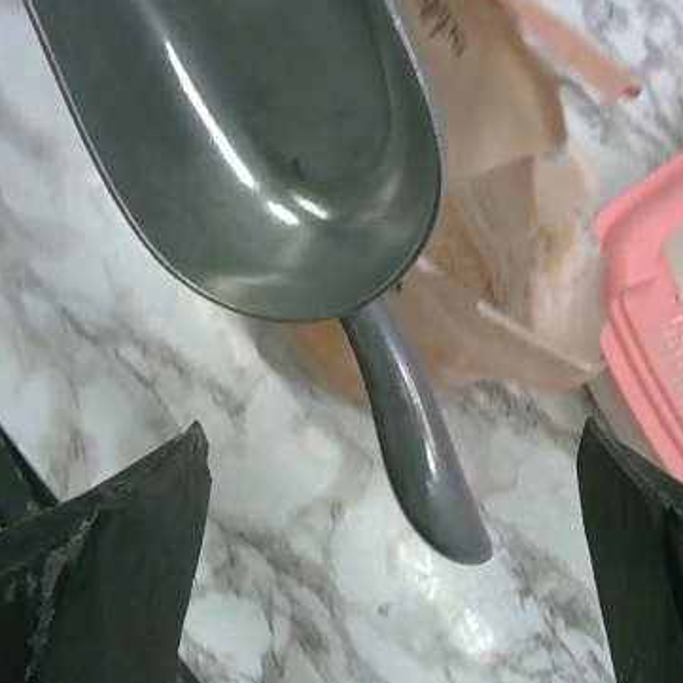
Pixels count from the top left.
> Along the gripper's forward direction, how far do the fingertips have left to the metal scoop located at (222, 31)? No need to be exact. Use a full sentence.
The fingertips would draw even with the metal scoop located at (222, 31) after a forward move of 0.08 m.
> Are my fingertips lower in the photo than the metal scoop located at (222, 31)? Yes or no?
Yes.
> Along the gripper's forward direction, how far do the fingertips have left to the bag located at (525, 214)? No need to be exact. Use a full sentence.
The fingertips would draw even with the bag located at (525, 214) after a forward move of 0.20 m.
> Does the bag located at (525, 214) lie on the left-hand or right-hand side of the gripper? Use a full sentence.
Relative to my fingers, the bag located at (525, 214) is on my right.
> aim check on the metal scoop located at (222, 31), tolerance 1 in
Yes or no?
No.
